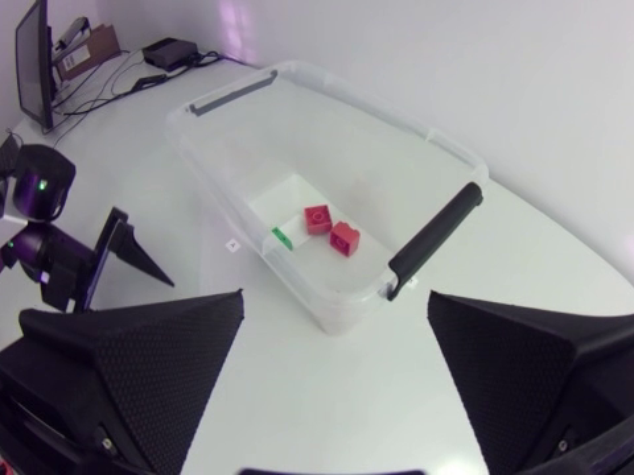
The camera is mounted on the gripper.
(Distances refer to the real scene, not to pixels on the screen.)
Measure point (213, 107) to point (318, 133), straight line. About 139 millimetres.
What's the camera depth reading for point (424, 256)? About 175 millimetres.
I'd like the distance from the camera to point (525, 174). About 419 millimetres.
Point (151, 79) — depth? About 705 millimetres.
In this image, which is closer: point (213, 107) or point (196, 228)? Point (213, 107).
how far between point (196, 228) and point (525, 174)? About 539 millimetres.
